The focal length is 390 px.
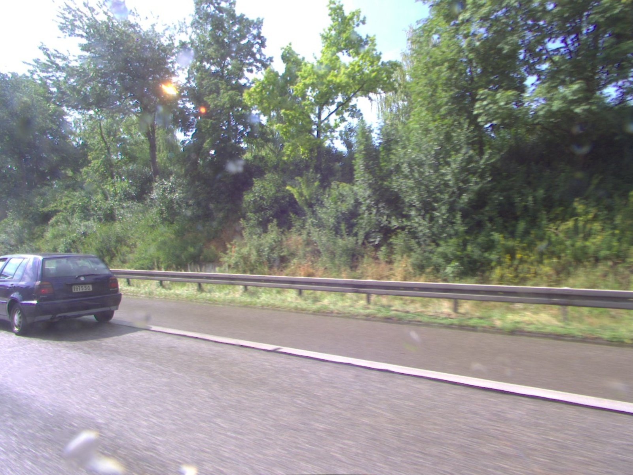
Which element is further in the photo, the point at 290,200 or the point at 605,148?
the point at 290,200

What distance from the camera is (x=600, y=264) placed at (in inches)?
384

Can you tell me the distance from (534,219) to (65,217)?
1162 inches

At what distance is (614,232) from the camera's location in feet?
32.3

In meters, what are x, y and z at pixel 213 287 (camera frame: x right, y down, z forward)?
(-3.21, 1.50, 12.30)

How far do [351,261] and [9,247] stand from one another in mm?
27943

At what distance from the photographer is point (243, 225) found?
1586 centimetres

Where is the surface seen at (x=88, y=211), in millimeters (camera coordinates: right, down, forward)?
(-14666, -1566, 25536)

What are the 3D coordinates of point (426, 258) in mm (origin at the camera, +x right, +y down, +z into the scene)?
(3427, 630, 11941)

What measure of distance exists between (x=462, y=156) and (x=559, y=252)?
11.8 ft

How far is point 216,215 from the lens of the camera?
62.4 feet

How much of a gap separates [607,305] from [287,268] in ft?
33.3

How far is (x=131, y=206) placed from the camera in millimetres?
25374

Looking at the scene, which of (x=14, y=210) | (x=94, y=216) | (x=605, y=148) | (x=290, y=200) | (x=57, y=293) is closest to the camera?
(x=57, y=293)

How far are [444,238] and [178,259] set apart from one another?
37.9ft

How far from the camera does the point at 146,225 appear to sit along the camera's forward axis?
22.5 m

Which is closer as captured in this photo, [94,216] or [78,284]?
[78,284]

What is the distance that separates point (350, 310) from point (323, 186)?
9.36 m

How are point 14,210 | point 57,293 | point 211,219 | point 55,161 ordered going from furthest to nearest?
point 55,161 → point 14,210 → point 211,219 → point 57,293

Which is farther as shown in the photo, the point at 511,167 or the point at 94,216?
the point at 94,216

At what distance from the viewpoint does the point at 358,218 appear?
14.4 meters

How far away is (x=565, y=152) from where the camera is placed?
13702mm

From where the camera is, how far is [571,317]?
840 centimetres
